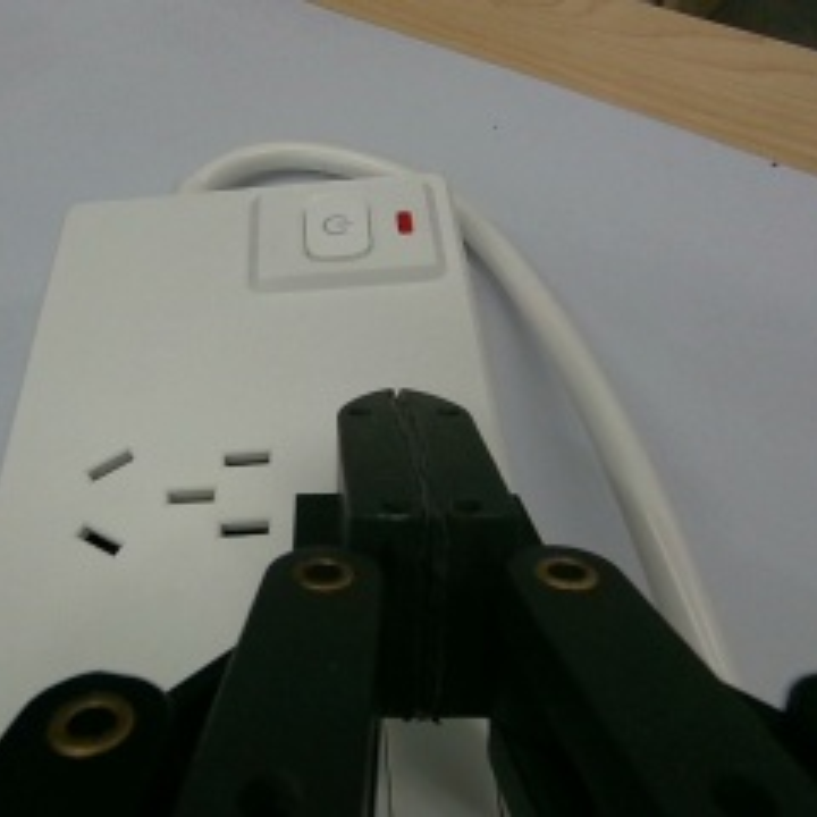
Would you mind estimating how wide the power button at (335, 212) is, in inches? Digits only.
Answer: 0.5
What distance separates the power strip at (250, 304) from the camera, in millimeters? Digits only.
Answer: 144
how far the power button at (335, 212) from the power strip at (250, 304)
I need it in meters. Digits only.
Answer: 0.028
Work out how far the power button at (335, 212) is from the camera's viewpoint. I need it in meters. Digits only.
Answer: 0.153
